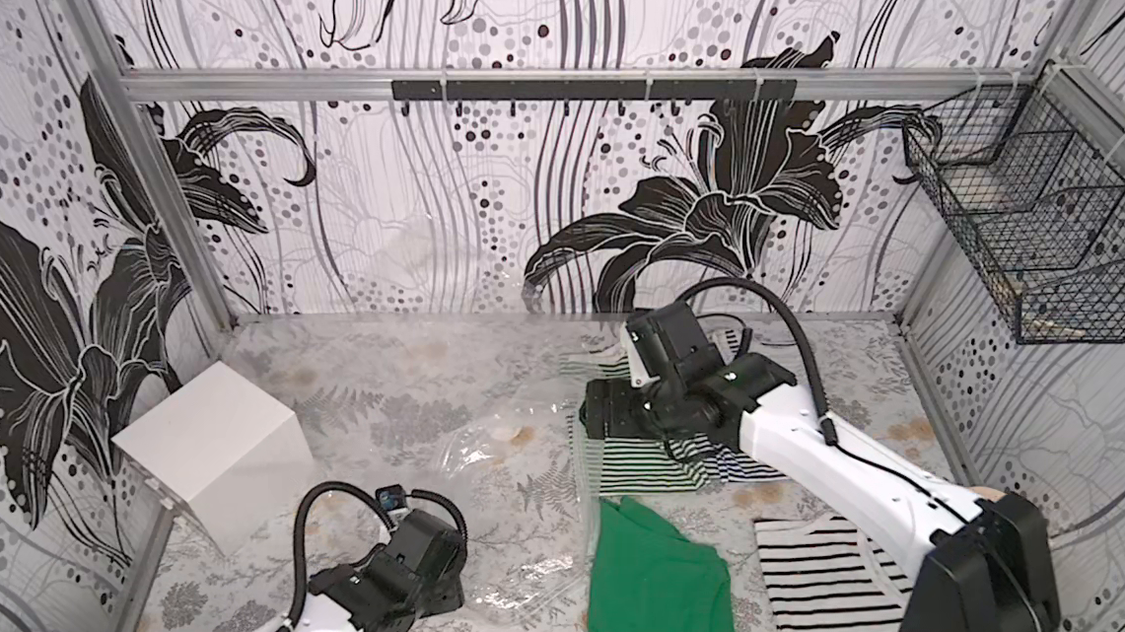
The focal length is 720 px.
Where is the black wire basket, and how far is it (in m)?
(1064, 206), 0.918 m
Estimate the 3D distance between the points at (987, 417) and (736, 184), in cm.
51.2
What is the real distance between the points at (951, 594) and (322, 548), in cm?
76.1
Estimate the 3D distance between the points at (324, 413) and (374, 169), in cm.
37.6
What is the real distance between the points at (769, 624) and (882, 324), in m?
0.607
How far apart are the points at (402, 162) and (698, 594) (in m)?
0.722
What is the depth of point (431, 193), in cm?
109.4
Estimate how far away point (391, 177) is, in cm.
106.6
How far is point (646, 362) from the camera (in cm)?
71.1
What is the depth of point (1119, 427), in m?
0.840
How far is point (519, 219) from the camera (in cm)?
112.3
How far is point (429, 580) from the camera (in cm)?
69.0
